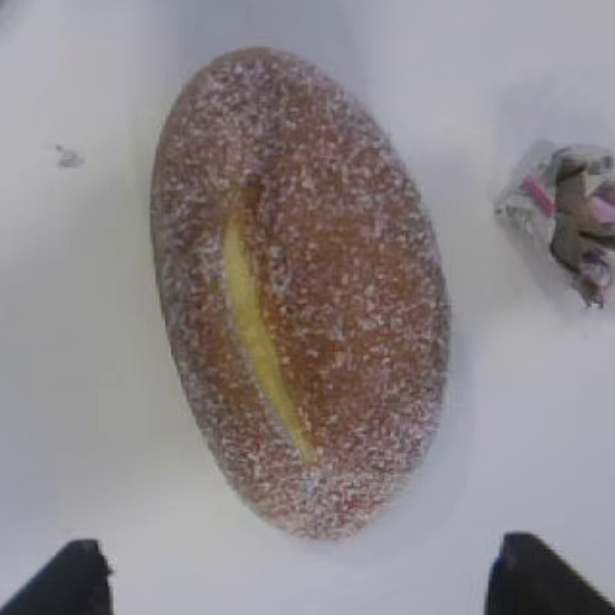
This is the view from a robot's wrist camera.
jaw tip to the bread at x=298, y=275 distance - 0.08 metres.
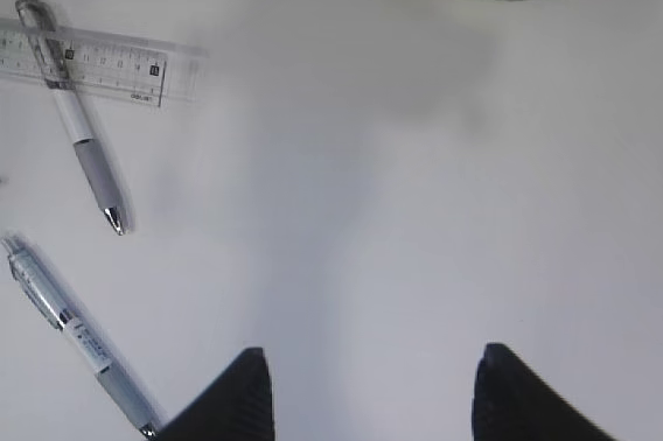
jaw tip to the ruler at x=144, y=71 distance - 0.25 metres.
